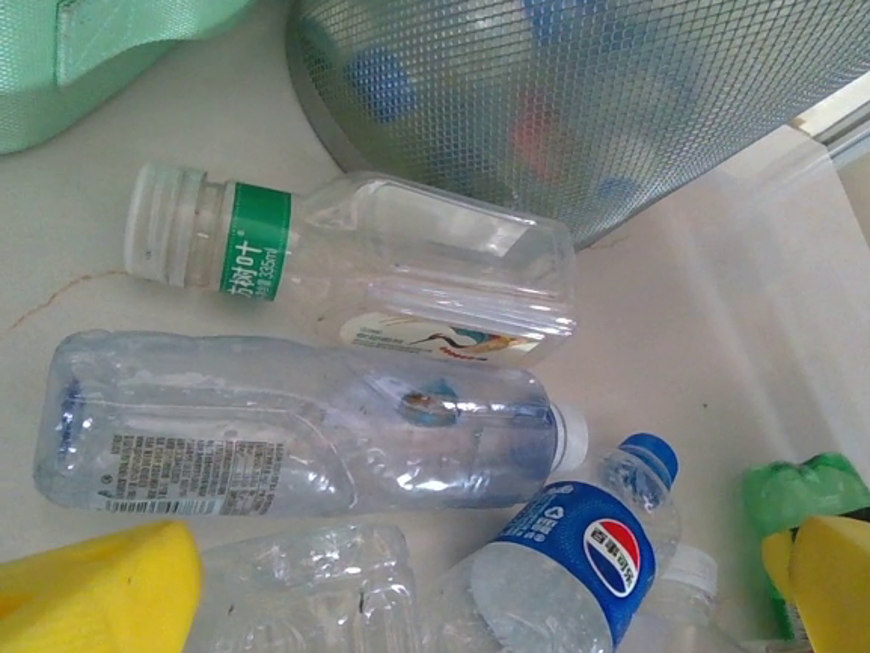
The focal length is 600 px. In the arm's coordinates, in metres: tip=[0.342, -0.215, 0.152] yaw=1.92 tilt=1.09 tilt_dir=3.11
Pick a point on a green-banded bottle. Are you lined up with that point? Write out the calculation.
Green-banded bottle: pixel (355, 261)
Going straight down, the gripper lands at: (317, 593)
Error right in the image: about 0.000 m
Error up in the image: about 0.105 m
Image right, in the arm's axes = (cos(yaw), sin(yaw)) = (cos(1.92), sin(1.92)) = (-0.342, 0.940)
Image up, in the arm's axes = (-sin(yaw), cos(yaw)) = (-0.940, -0.342)
Move = error right * image right + error up * image up = 0.000 * (-0.342, 0.940) + 0.105 * (-0.940, -0.342) = (-0.099, -0.036) m
New position = tip + move = (0.342, -0.215) + (-0.099, -0.036) = (0.243, -0.251) m
Distance to move = sqrt((-0.099)^2 + (-0.036)^2) = 0.105 m
Lined up (within 0.02 m)? 0.105 >= 0.02, so no
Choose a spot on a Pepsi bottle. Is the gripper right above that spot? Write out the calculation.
Pepsi bottle: pixel (581, 564)
Going straight down, the gripper lands at: (317, 593)
Error right in the image: about 0.087 m
Error up in the image: about 0.013 m
Image right, in the arm's axes = (cos(yaw), sin(yaw)) = (cos(1.92), sin(1.92)) = (-0.342, 0.940)
Image up, in the arm's axes = (-sin(yaw), cos(yaw)) = (-0.940, -0.342)
Move = error right * image right + error up * image up = 0.087 * (-0.342, 0.940) + 0.013 * (-0.940, -0.342) = (-0.042, 0.077) m
New position = tip + move = (0.342, -0.215) + (-0.042, 0.077) = (0.300, -0.138) m
Distance to move = sqrt((-0.042)^2 + 0.077^2) = 0.088 m
Lined up (within 0.02 m)? 0.088 >= 0.02, so no
